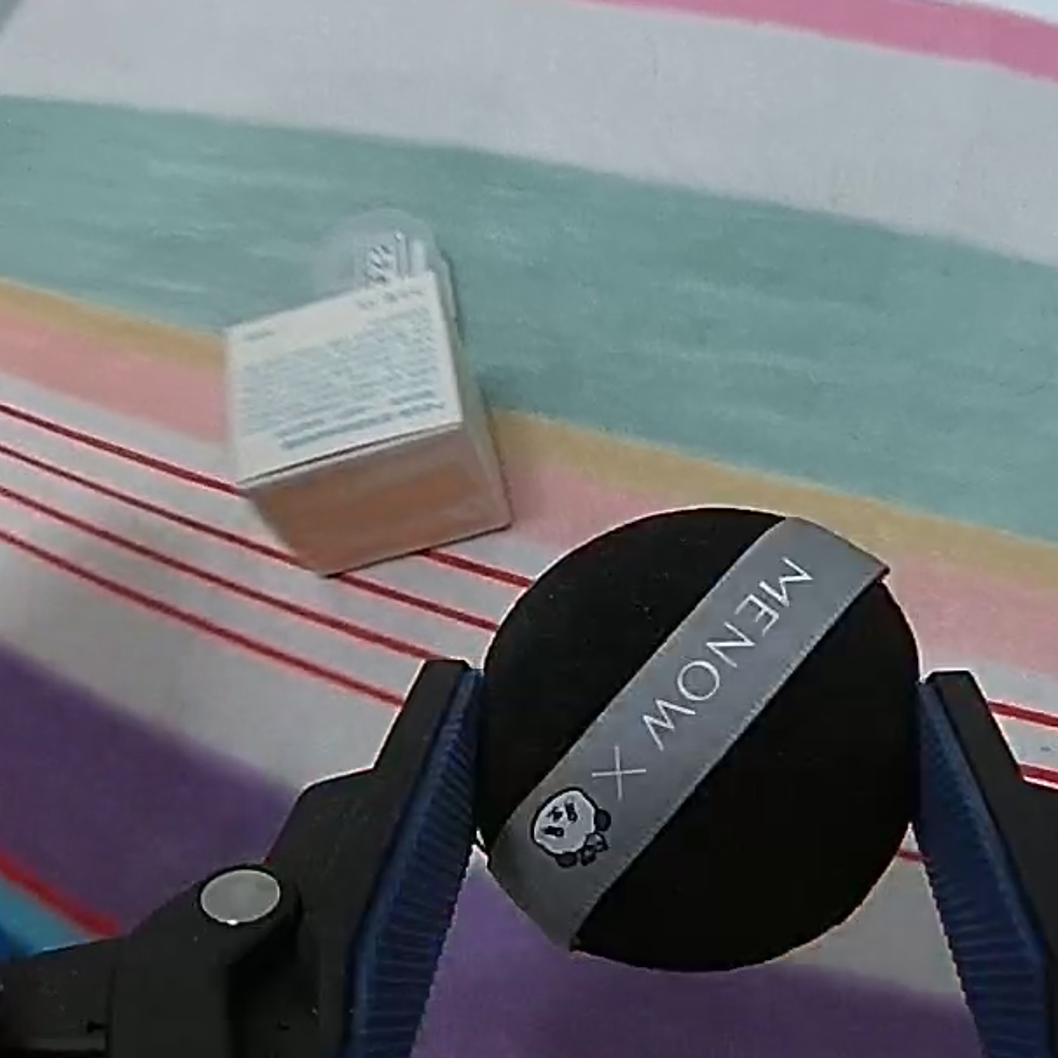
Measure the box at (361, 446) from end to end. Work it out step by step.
True span ≈ 6.2 cm
Edges: (321, 300), (392, 558)
Span in pixels = sqrt((392 - 321)^2 + (558 - 300)^2) = 268 px
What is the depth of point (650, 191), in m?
0.316
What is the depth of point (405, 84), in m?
0.350
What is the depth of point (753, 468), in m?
0.265
